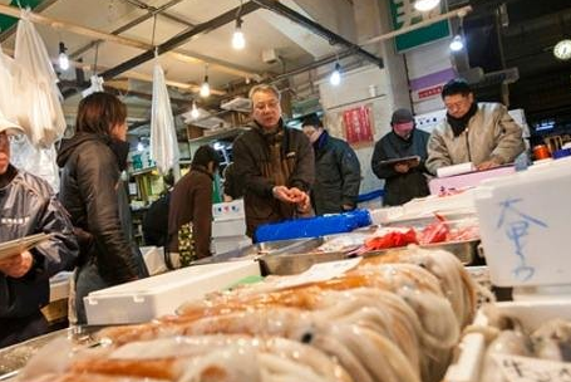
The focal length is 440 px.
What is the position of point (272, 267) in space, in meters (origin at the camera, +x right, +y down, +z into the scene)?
(-0.07, 0.36, 2.05)

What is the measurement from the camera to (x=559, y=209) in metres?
1.11

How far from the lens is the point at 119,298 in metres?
1.56

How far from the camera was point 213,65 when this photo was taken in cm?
876

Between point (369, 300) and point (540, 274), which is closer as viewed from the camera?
point (369, 300)

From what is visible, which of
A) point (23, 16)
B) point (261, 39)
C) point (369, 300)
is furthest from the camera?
point (261, 39)

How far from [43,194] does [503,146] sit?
4.38 metres

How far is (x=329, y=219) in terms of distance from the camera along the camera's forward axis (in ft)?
9.40

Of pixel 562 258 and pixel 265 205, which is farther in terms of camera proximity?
pixel 265 205

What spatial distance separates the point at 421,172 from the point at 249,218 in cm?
278

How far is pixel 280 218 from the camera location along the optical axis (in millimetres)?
4114

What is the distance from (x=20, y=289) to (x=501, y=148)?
4558mm

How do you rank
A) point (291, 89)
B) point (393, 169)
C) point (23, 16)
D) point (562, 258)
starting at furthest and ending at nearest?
1. point (291, 89)
2. point (393, 169)
3. point (23, 16)
4. point (562, 258)

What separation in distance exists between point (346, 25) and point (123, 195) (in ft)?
24.2

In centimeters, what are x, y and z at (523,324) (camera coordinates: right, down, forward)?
(58, 33, 113)

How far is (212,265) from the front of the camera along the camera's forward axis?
203 cm

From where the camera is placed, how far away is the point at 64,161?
290cm

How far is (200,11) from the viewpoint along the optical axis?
660 centimetres

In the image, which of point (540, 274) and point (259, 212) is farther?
point (259, 212)

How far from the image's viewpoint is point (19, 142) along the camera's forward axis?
5049mm

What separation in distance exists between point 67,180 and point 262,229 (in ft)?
4.57

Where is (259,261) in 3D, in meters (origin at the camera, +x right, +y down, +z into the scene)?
(-0.13, 0.34, 2.05)

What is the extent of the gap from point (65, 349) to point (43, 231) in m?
1.74
